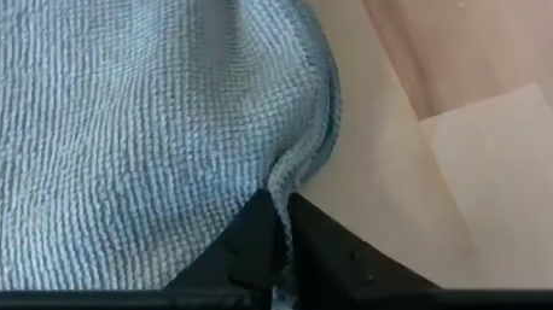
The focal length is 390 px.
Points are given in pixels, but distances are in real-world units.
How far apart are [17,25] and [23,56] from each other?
10 millimetres

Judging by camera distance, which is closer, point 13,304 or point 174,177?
point 13,304

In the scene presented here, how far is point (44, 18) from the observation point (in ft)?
0.37

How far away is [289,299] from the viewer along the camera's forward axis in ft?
0.30

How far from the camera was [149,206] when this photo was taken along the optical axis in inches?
3.99

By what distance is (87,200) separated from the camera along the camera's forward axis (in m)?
0.10

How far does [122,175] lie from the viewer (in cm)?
10.0

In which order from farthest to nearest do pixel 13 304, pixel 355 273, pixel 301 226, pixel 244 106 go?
pixel 244 106 > pixel 301 226 > pixel 355 273 > pixel 13 304

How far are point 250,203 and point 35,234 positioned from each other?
0.06m

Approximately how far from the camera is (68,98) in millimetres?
110

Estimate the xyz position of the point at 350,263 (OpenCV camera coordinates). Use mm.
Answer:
(12, 18, 68)

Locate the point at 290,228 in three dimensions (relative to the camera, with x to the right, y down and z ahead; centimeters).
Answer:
(0.3, 1.7, 9.1)

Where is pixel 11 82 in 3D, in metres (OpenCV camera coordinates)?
(-0.078, -0.021, 0.108)

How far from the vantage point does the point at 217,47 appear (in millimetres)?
112

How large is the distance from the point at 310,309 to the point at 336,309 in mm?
15

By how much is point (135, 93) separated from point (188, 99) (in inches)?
0.61

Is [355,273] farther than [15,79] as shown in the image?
No

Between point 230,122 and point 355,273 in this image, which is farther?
point 230,122

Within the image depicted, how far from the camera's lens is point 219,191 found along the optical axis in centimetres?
10.4

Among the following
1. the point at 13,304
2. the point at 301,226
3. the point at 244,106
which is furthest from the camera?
the point at 244,106

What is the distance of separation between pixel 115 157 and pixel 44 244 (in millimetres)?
29

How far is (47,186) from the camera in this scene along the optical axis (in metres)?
0.10
